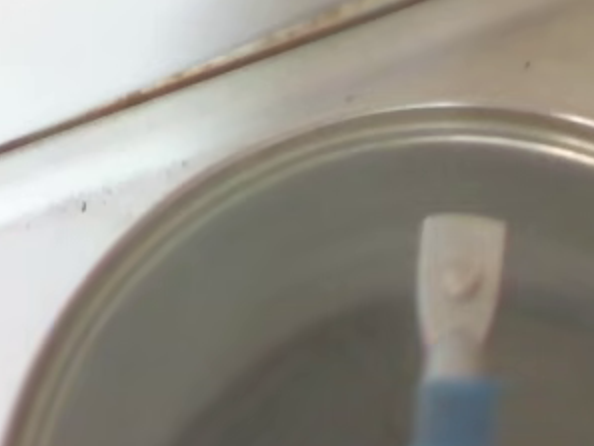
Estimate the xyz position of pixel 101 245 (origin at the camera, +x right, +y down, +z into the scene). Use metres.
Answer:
(-0.055, 0.006, 0.334)

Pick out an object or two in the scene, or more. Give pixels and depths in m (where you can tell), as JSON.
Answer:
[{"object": "lid", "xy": [243, 363]}, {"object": "raised back panel", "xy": [45, 5], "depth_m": 0.288}]

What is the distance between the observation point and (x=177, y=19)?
1.017ft

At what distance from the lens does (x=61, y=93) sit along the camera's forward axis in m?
0.320

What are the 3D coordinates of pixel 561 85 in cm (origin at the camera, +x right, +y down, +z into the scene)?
(7.2, -3.8, 33.8)

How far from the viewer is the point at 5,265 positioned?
333 mm

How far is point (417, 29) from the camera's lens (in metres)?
0.340

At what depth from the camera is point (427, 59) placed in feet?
1.114

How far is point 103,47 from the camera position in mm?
309

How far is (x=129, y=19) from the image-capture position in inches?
11.94

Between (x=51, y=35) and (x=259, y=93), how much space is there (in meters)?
0.065

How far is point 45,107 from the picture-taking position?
0.322 m
